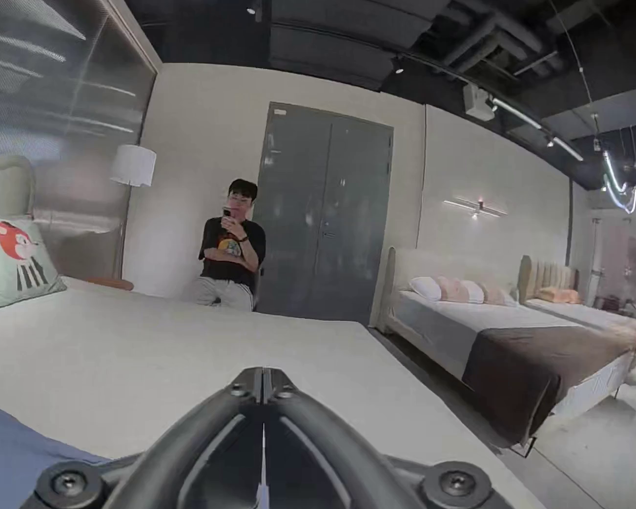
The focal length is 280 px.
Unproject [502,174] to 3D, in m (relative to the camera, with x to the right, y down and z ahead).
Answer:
(2.677, -1.094, 3.373)

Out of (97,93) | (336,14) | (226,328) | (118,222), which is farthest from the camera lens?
(118,222)

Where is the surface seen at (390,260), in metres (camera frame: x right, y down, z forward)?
(0.797, 0.070, 3.013)

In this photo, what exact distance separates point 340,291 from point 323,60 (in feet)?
8.201

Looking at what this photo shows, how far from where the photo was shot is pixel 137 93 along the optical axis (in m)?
2.130

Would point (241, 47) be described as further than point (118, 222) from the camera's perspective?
Yes

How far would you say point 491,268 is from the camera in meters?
3.277

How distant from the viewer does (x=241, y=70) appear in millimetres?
2592

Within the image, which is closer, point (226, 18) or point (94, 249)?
point (94, 249)

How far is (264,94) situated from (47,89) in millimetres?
2172

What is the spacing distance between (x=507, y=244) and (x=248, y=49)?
4.216 meters

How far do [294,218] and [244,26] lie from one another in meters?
2.478

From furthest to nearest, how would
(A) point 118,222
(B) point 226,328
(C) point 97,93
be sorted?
(A) point 118,222
(C) point 97,93
(B) point 226,328

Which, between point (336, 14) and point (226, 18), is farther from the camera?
point (226, 18)

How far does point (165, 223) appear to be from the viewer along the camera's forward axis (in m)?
2.537

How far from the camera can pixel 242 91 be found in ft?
8.582

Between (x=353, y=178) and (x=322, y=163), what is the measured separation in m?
0.366

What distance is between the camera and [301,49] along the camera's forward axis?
232.4 cm

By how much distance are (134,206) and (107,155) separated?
0.698 meters

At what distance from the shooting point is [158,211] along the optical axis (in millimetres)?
2512

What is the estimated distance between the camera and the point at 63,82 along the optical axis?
41.28 inches

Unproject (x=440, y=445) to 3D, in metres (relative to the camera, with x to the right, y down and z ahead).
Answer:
(0.283, 0.407, 0.482)

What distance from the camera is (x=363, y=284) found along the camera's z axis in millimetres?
3063
